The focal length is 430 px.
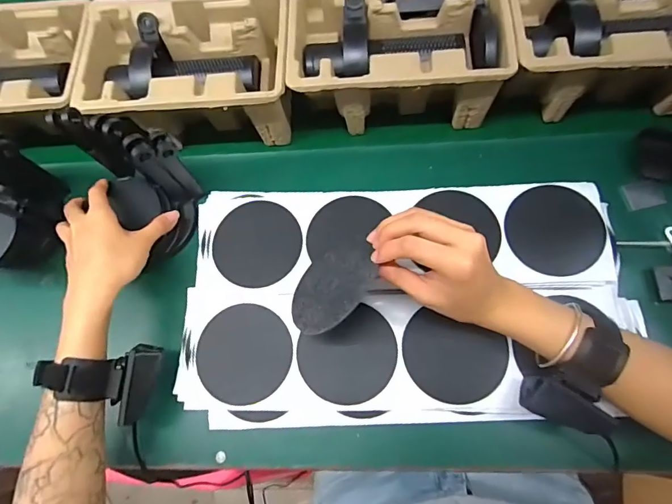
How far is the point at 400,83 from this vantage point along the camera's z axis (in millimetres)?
424

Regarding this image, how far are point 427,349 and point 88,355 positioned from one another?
303 mm

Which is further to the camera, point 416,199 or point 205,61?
point 205,61

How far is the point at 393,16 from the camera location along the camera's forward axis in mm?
462

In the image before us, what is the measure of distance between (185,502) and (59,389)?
35.28 inches

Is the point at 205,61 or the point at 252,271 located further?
the point at 205,61

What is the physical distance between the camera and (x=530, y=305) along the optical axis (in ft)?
1.17

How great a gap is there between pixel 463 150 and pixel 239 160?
268 mm

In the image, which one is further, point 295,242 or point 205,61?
point 205,61

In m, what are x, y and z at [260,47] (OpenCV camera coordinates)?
(-0.086, -0.234, 0.498)

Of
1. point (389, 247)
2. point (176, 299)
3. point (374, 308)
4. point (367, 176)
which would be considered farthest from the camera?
point (367, 176)

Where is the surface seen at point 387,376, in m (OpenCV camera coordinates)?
(0.048, 0.117, 0.408)

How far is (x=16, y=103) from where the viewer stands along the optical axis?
46.5 centimetres

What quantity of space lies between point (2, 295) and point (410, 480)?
0.51 metres

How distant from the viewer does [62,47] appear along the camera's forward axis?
19.82 inches

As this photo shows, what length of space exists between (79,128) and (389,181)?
0.34 metres

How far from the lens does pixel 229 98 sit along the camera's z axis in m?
0.44

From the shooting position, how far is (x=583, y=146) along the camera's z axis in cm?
47.0

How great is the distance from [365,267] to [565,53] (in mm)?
283

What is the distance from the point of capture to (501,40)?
42.7 cm

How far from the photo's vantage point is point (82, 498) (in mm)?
355

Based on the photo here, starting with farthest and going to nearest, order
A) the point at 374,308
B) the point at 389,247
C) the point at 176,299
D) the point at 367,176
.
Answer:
the point at 367,176, the point at 176,299, the point at 374,308, the point at 389,247

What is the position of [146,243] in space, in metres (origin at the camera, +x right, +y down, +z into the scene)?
(-0.189, -0.009, 0.433)
